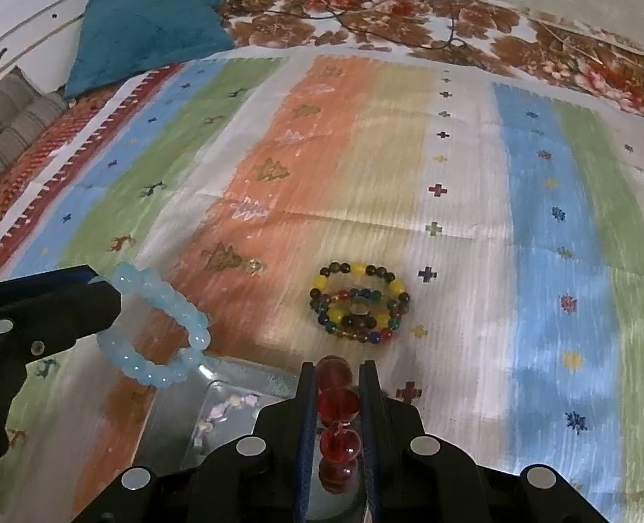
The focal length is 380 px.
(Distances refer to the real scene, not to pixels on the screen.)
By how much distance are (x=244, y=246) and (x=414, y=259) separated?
16.1cm

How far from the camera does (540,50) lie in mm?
617

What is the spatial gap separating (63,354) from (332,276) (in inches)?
10.67

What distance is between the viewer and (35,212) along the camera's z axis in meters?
0.438

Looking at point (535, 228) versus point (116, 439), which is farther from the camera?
point (535, 228)

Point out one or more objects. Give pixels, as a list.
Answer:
- clear tray (174, 424)
- pale blue bracelet (155, 329)

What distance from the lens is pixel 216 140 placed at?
47.6 cm

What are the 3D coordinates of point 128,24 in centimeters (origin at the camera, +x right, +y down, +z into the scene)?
(-43.5, -53.1, 62.8)

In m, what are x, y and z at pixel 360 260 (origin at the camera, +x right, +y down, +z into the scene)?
(0.035, -0.001, 0.340)

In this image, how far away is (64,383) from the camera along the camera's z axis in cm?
27.0

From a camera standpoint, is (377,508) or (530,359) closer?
(377,508)

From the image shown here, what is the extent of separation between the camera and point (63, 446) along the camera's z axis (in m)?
0.232

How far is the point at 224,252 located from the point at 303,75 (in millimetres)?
384

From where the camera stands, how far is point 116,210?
41.2 centimetres

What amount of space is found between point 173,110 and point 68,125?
26.3cm

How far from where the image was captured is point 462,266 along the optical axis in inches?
12.73

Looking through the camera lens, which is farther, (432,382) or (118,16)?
(118,16)

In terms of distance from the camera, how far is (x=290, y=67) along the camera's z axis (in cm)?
60.3
